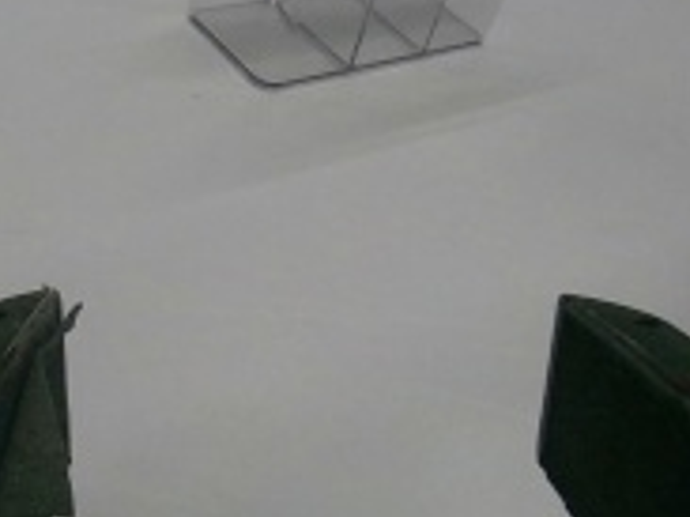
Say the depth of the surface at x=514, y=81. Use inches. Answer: Looks like 14.7 in.
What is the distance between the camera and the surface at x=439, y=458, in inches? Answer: Close to 8.5 in.
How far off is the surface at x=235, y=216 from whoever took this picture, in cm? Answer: It's roughly 26.0 cm from the lens.
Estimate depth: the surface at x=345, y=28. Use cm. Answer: Approximately 32.0 cm.
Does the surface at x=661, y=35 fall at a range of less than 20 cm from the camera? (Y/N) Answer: N
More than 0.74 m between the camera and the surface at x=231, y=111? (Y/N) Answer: N
